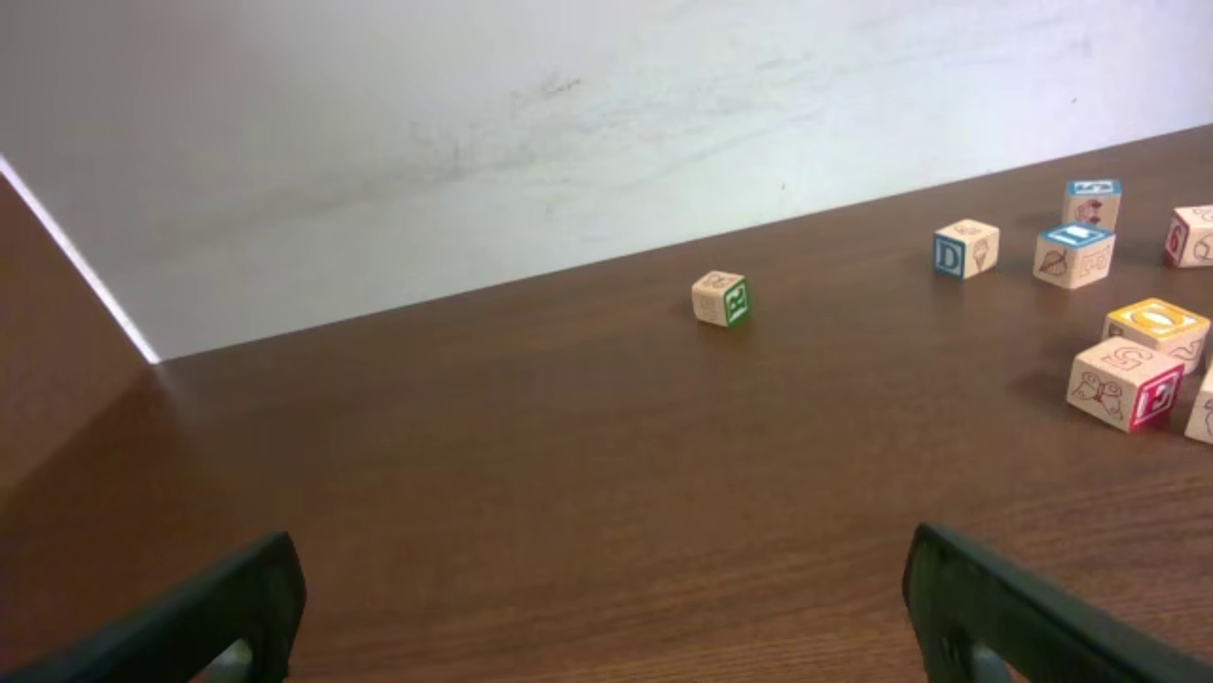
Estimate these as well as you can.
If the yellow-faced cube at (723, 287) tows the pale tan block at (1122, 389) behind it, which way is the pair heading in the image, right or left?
Left
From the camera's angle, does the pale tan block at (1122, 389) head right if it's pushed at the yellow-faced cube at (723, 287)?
No
